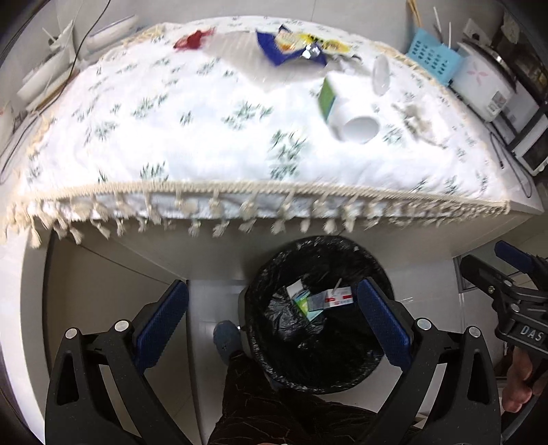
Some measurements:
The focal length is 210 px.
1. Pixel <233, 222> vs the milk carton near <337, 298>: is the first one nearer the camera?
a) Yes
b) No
a
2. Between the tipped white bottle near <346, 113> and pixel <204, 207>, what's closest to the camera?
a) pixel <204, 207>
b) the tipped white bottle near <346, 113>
b
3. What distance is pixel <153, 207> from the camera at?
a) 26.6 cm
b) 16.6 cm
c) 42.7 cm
b
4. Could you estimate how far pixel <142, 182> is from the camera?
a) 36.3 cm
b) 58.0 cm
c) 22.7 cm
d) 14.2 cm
d
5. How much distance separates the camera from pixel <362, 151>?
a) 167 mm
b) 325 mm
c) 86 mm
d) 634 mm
a
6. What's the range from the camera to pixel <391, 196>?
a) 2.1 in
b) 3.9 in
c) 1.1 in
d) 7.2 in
d
